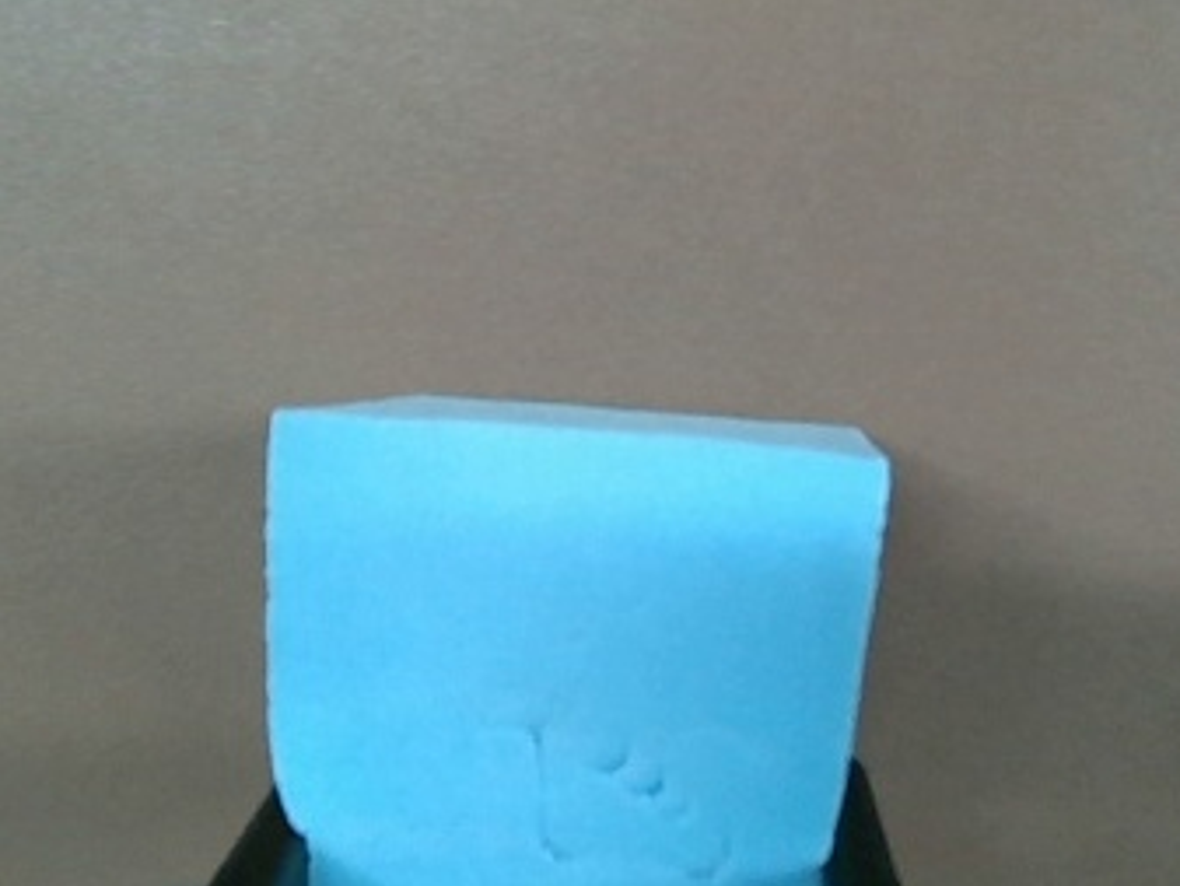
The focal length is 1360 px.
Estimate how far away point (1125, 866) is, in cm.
19.0
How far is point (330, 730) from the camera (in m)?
0.134
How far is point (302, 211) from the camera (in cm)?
19.1
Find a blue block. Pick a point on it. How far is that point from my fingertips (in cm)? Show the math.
Where the fingertips would meet: pixel (585, 831), depth ≈ 16.4 cm
Blue block: pixel (568, 632), depth ≈ 13.1 cm
Forward = object depth − fingertip depth = 13.1 − 16.4 = -3.3 cm
Right of the fingertips ≈ 0.1 cm
Down from the fingertips ≈ -3.1 cm
Distance = √(forward² + right² + down²) = √((-3.3)² + 0.1² + (-3.1)²) = 4.5 cm
